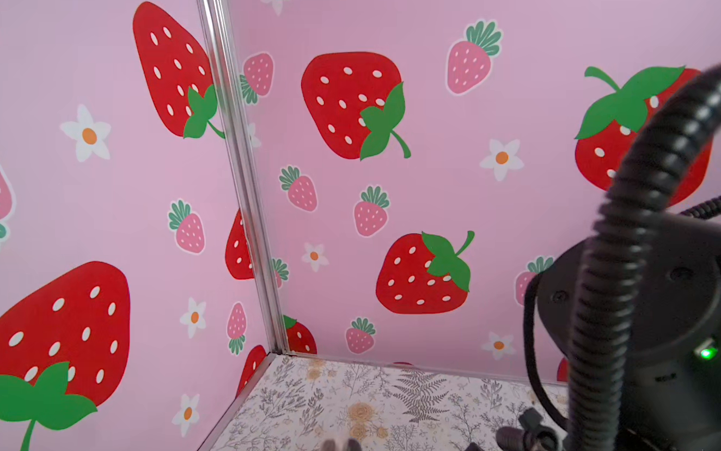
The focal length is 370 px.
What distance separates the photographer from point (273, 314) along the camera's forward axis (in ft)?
2.540

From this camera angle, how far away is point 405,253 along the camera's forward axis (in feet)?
2.218

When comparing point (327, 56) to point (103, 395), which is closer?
point (103, 395)

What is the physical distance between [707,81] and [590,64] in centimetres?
55.2

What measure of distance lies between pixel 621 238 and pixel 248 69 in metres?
0.674

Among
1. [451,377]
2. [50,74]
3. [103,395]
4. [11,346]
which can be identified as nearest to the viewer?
[11,346]

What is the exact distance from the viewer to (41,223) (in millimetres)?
376

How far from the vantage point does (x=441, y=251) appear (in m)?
0.659

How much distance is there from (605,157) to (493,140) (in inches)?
6.16

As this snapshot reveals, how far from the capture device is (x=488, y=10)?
52.8 centimetres

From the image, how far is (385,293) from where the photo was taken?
0.714 m

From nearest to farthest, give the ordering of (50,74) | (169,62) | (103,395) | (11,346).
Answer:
(11,346)
(50,74)
(103,395)
(169,62)

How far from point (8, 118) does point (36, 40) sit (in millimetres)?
88

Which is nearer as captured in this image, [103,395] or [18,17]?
[18,17]

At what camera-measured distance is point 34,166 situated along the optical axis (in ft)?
1.221

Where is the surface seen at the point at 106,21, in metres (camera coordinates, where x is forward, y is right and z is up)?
(0.455, -0.318, 0.237)

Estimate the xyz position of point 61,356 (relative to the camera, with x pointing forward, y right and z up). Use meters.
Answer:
(0.387, -0.334, -0.137)

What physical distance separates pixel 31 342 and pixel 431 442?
522mm

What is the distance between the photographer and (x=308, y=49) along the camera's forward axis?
1.987 ft

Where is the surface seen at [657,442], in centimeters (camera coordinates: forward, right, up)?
(15.1, 12.1, -8.3)

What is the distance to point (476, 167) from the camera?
0.599m

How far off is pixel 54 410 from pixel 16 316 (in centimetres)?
10.8

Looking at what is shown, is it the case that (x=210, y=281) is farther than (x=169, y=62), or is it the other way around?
(x=210, y=281)
